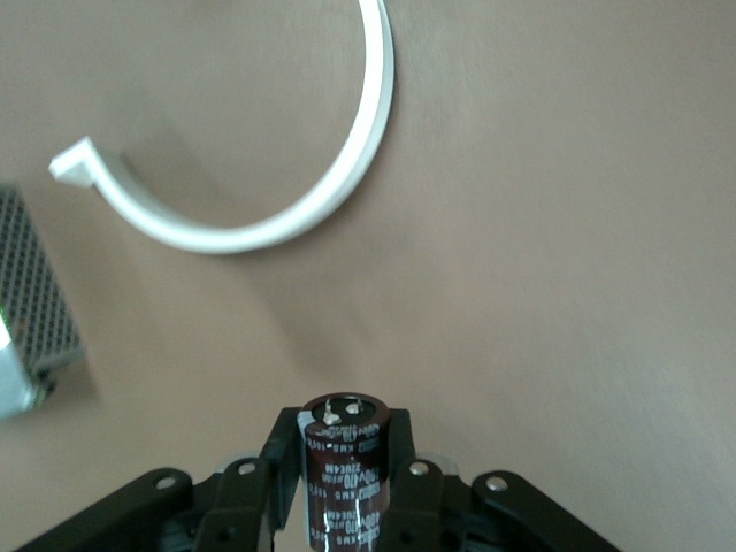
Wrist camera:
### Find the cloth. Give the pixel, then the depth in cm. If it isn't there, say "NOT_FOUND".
NOT_FOUND

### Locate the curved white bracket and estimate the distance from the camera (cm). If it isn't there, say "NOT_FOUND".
(x=289, y=217), 20 centimeters

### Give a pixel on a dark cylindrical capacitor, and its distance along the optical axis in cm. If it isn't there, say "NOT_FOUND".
(x=343, y=466), 14 centimeters

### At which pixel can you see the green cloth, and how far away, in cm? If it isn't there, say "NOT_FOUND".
NOT_FOUND

